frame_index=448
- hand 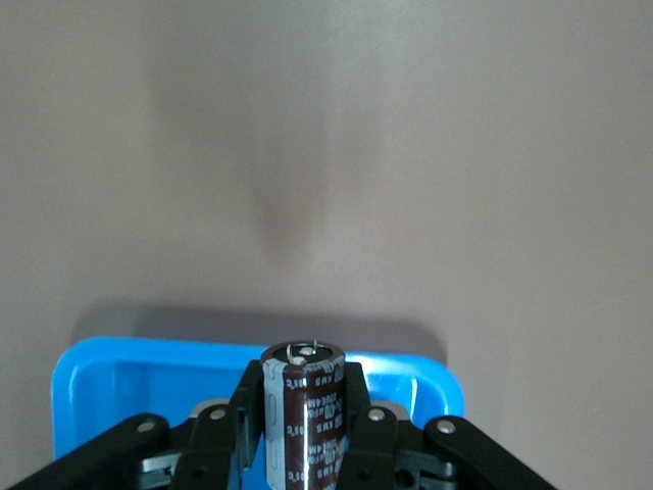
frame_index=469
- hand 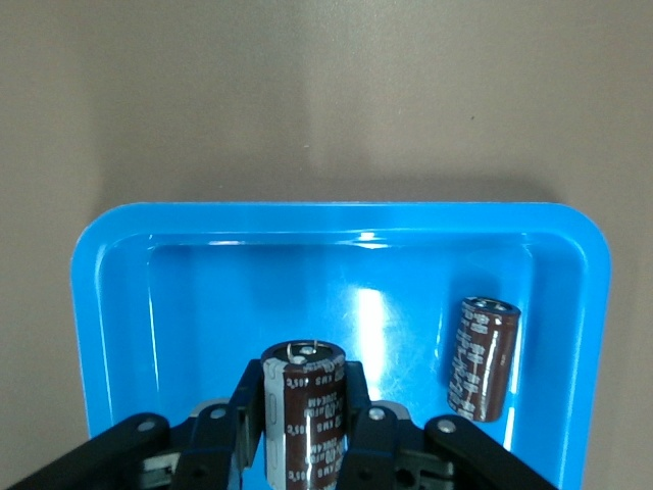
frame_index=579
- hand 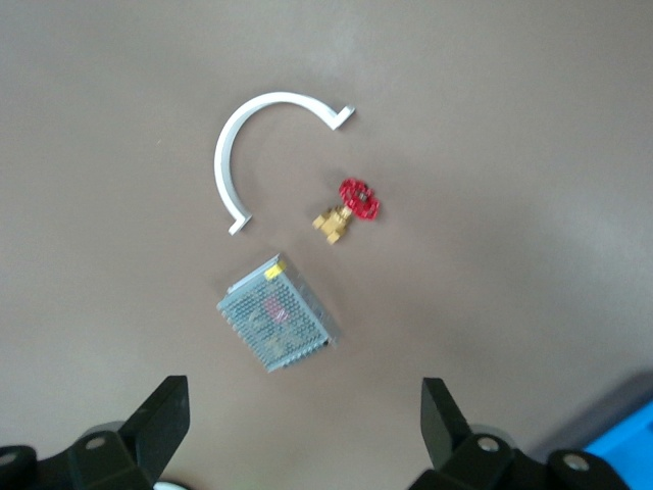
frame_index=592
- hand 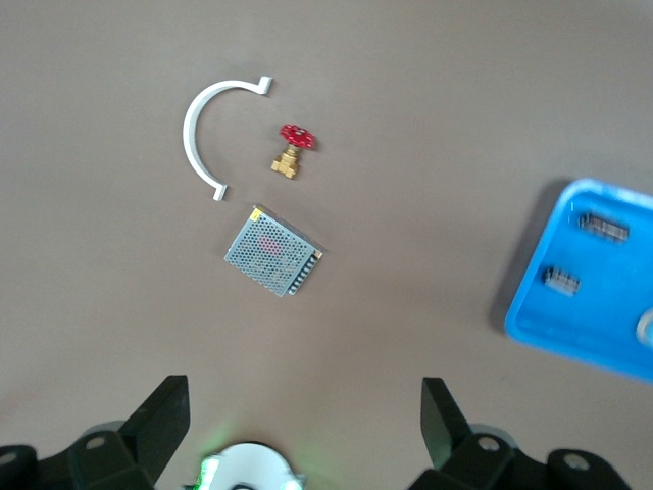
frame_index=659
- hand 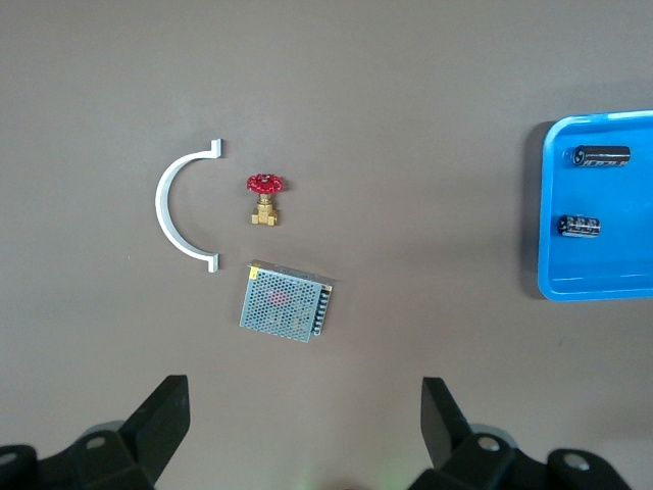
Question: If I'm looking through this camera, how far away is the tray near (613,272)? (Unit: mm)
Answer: Maybe 598 millimetres.

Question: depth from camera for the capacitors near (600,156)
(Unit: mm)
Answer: Roughly 537 millimetres from the viewpoint.

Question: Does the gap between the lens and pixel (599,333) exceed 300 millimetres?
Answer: yes

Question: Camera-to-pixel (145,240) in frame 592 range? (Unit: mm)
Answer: 660 millimetres from the camera.

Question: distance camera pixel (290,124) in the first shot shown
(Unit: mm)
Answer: 253 millimetres from the camera.

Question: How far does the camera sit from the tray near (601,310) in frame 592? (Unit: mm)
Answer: About 631 millimetres from the camera.

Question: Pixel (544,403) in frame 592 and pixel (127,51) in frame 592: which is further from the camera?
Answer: Pixel (544,403) in frame 592 is more distant.

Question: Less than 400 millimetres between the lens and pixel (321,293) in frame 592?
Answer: no

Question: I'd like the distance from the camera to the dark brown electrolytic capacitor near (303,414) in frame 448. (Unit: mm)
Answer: 127 millimetres from the camera.

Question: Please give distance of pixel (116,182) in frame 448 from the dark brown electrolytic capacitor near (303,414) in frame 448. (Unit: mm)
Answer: That's roughly 209 millimetres.

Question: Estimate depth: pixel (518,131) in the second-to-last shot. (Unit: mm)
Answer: I'd estimate 577 millimetres.

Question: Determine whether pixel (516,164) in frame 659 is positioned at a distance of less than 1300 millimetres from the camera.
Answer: yes

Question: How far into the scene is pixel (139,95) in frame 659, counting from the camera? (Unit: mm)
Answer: Looks like 575 millimetres.

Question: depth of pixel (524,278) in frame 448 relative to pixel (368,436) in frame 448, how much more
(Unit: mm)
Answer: by 165 millimetres

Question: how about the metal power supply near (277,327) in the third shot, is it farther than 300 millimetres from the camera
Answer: yes

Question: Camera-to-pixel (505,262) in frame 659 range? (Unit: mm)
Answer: Roughly 604 millimetres.

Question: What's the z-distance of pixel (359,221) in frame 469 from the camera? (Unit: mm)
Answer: 184 millimetres.

